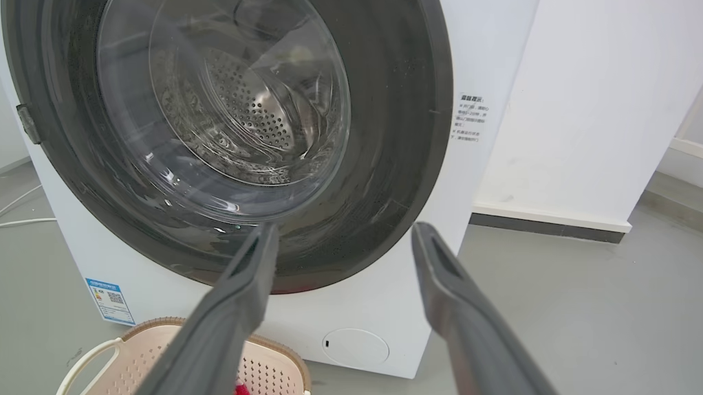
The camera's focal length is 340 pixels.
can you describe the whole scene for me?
a white front-loading washing machine with a big dark round door stands on a grey floor, and its metal drum shows through the glass. a light-coloured basket with holes in it sits in front at the lower left, with something red inside. two grey gripper fingers reach in from the bottom, and there's a white wall on the right.
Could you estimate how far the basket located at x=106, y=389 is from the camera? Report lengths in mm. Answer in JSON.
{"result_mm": 448}
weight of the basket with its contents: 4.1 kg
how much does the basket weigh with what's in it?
4.1 kg
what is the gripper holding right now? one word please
nothing
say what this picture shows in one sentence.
a robot gripper is open in front of a white front-loading washing machine, with a laundry-style basket on the floor below.
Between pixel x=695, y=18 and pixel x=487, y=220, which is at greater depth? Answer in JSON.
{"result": "pixel x=487, y=220"}
